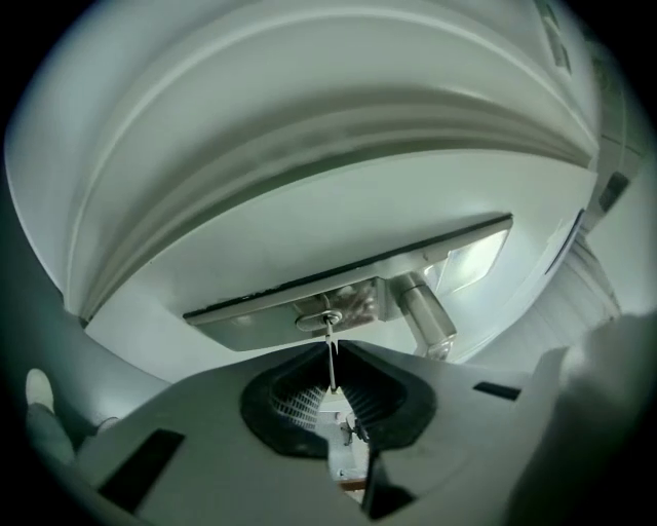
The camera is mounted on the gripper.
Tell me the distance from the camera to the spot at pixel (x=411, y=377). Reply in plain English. 2.2 inches or so.
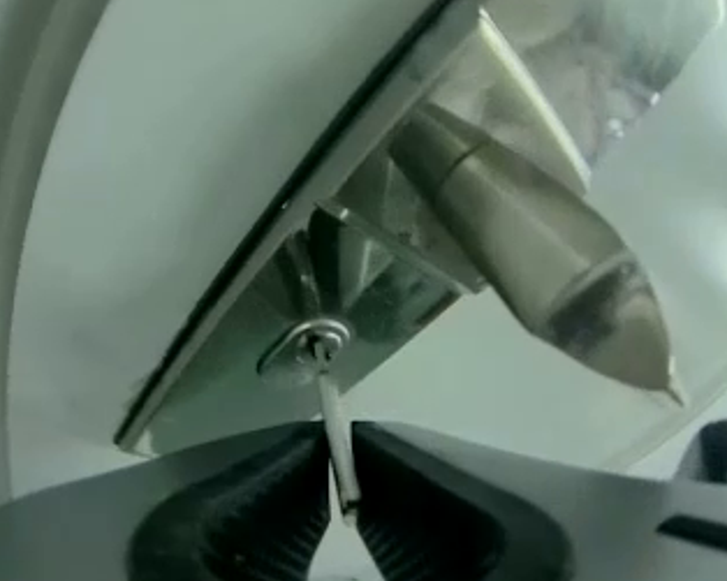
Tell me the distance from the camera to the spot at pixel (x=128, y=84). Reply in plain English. 2.3 inches or so.
